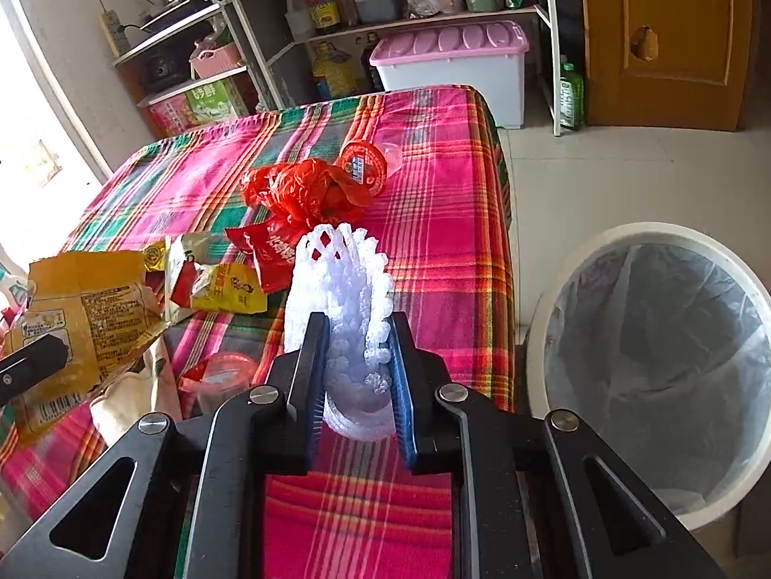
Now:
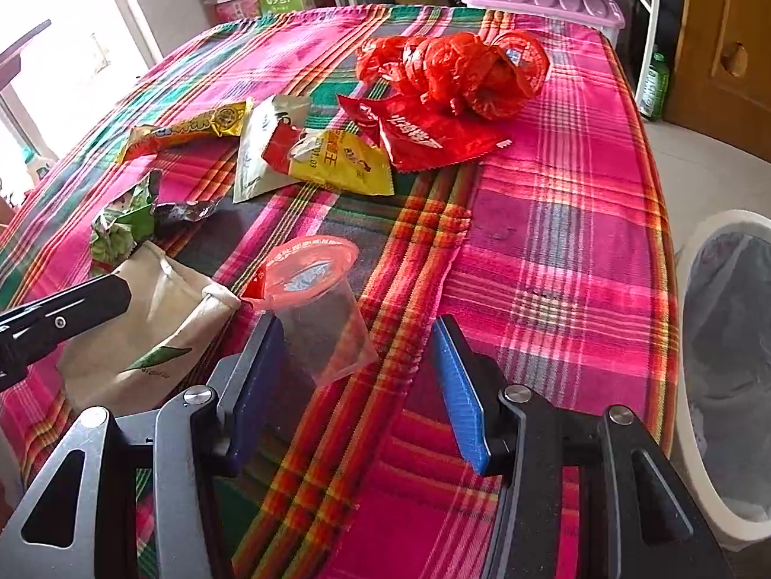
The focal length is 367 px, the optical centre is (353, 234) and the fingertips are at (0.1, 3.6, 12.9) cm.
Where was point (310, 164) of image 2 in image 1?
[205, 298]
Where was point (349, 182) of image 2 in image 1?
[234, 307]
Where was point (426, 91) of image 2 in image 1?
[289, 214]
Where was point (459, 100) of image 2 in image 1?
[312, 219]
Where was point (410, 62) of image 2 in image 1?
[273, 192]
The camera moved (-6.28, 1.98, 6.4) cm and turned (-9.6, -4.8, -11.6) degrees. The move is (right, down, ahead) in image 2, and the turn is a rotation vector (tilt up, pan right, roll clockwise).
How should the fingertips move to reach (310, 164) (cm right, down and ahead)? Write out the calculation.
In image 1: (205, 298)
Lens distortion: too large to triangulate
Estimated depth ≈ 17.8 cm
Right of the camera = (x - centre x) × depth / focal length = (310 - 353) × 17.8 / 367 = -2.1 cm
Down from the camera = (y - centre y) × depth / focal length = (164 - 234) × 17.8 / 367 = -3.4 cm
Offset = (right, down, depth) - fingertips = (-2.1, -3.4, 17.8) - (0.1, 3.6, 12.9) = (-2.2, -7.0, 4.9) cm
Is that point where the fingertips would close? no
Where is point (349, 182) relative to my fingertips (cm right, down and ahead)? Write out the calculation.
In image 1: (234, 307)
Lens distortion: too large to triangulate
Estimated depth ≈ 18.2 cm
Right of the camera = (x - centre x) × depth / focal length = (349 - 353) × 18.2 / 367 = -0.2 cm
Down from the camera = (y - centre y) × depth / focal length = (182 - 234) × 18.2 / 367 = -2.6 cm
Offset = (right, down, depth) - fingertips = (-0.2, -2.6, 18.2) - (0.1, 3.6, 12.9) = (-0.3, -6.2, 5.3) cm
Is that point where the fingertips would close? no
